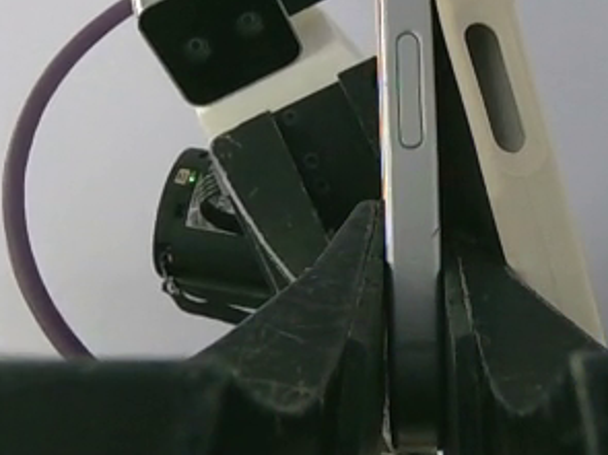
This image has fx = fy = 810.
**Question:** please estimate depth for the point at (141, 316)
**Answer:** Maybe 87.0 cm.

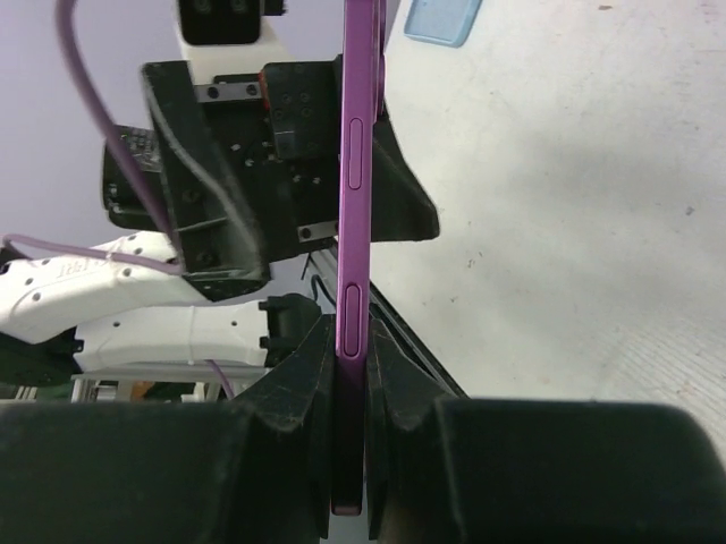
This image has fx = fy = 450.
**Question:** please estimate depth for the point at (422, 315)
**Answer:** Maybe 51.1 cm.

